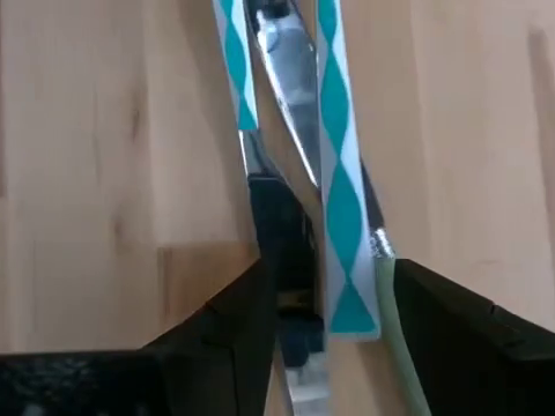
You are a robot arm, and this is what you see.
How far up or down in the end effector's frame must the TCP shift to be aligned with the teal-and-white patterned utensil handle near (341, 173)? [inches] up: 1.0 inches
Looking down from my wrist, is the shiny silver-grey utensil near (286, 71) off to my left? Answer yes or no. yes
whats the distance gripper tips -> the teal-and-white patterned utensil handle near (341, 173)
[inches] 1.2 inches
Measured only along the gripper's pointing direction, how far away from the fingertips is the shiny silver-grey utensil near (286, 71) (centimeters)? 3.3 centimeters
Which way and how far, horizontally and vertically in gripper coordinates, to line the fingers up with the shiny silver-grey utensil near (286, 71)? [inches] left: 0.7 inches, up: 2.2 inches
